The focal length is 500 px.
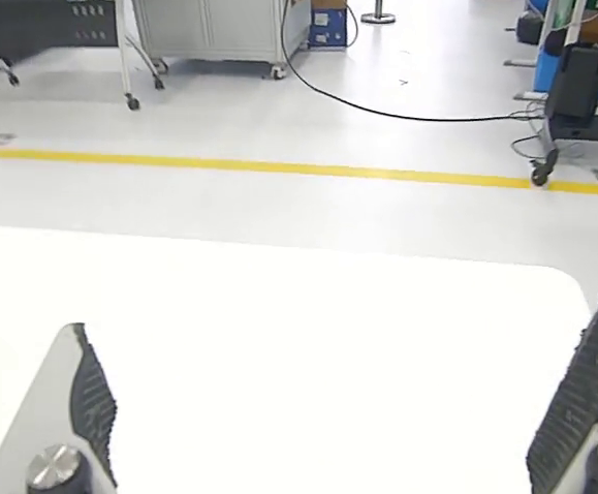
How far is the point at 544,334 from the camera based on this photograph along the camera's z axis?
1.365ft

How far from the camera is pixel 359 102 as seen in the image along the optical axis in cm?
289.3

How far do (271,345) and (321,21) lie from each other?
12.727 feet

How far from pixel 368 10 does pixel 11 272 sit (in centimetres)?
483.6

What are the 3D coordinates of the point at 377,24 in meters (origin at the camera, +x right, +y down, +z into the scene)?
(0.683, -1.938, 4.427)

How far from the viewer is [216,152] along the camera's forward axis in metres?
2.369

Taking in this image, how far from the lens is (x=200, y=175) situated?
7.166ft

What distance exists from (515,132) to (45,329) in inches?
97.73

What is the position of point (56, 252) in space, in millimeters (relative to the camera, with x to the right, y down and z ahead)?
(-258, 4, 522)

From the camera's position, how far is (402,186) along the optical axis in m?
2.057

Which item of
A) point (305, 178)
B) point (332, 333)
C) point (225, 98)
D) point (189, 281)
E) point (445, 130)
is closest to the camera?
point (332, 333)

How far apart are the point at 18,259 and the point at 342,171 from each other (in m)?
1.780

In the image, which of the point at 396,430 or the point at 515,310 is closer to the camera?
the point at 396,430

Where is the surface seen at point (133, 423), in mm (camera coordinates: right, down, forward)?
(-122, 128, 353)

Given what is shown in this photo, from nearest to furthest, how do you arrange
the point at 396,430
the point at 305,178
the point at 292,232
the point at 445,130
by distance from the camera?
the point at 396,430 → the point at 292,232 → the point at 305,178 → the point at 445,130

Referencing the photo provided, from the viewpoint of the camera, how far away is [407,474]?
0.317 meters

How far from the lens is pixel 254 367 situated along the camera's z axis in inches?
15.50

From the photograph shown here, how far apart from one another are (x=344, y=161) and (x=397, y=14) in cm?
308.3

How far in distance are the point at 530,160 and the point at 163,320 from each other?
2.178 meters

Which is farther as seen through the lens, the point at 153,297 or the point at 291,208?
the point at 291,208

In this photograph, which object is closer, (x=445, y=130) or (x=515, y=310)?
(x=515, y=310)

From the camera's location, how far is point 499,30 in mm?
4198

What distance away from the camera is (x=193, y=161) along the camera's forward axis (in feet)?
7.553
